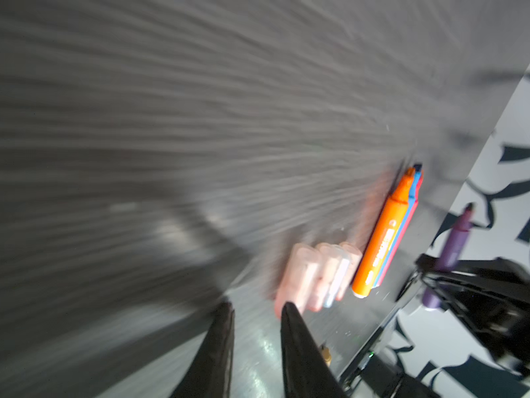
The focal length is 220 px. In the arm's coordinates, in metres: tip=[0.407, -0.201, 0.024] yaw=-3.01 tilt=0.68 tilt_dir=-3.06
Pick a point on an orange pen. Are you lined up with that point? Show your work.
Orange pen: pixel (397, 205)
Going straight down, the gripper lands at: (240, 301)
Gap right in the image ≈ 0.144 m
Gap up in the image ≈ -0.004 m
Image right, in the arm's axes = (cos(yaw), sin(yaw)) = (cos(-3.01), sin(-3.01)) = (-0.991, -0.131)
Image up, in the arm's axes = (-sin(yaw), cos(yaw)) = (0.131, -0.991)
Move = gap right × image right + gap up × image up = 0.144 × (-0.991, -0.131) + (-0.004) × (0.131, -0.991) = (-0.143, -0.015) m
New position = tip + move = (0.407, -0.201) + (-0.143, -0.015) = (0.264, -0.216) m
Length of the move = √((-0.143)² + (-0.015)²) = 0.144 m
Lined up (within 0.02 m)? 0.144 ≥ 0.02, so no
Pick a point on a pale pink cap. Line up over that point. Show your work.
Pale pink cap: pixel (304, 261)
Going straight down, the gripper lands at: (240, 301)
Gap right in the image ≈ 0.034 m
Gap up in the image ≈ 0.007 m
Image right, in the arm's axes = (cos(yaw), sin(yaw)) = (cos(-3.01), sin(-3.01)) = (-0.991, -0.131)
Image up, in the arm's axes = (-sin(yaw), cos(yaw)) = (0.131, -0.991)
Move = gap right × image right + gap up × image up = 0.034 × (-0.991, -0.131) + 0.007 × (0.131, -0.991) = (-0.033, -0.011) m
New position = tip + move = (0.407, -0.201) + (-0.033, -0.011) = (0.374, -0.212) m
Length of the move = √((-0.033)² + (-0.011)²) = 0.035 m
Lined up to begin with (within 0.02 m)? 0.035 ≥ 0.02, so no
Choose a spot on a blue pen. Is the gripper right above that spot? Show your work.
Blue pen: pixel (417, 166)
Going straight down, the gripper lands at: (240, 301)
Gap right in the image ≈ 0.167 m
Gap up in the image ≈ 0.020 m
Image right, in the arm's axes = (cos(yaw), sin(yaw)) = (cos(-3.01), sin(-3.01)) = (-0.991, -0.131)
Image up, in the arm's axes = (-sin(yaw), cos(yaw)) = (0.131, -0.991)
Move = gap right × image right + gap up × image up = 0.167 × (-0.991, -0.131) + 0.020 × (0.131, -0.991) = (-0.163, -0.042) m
New position = tip + move = (0.407, -0.201) + (-0.163, -0.042) = (0.244, -0.243) m
Length of the move = √((-0.163)² + (-0.042)²) = 0.168 m
Lined up (within 0.02 m)? 0.168 ≥ 0.02, so no
